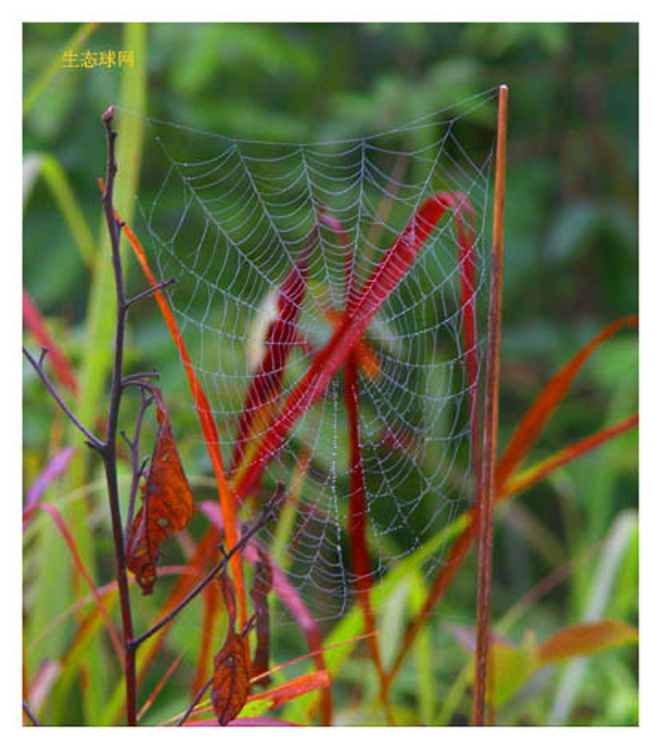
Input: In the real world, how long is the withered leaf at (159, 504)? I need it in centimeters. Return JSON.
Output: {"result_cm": 9.6}
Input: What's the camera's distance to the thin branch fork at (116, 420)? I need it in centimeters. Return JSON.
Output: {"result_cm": 60.1}
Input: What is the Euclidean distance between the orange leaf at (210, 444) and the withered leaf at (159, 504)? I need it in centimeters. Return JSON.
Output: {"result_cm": 7.6}
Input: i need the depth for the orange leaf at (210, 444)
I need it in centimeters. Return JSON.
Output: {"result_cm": 68.5}
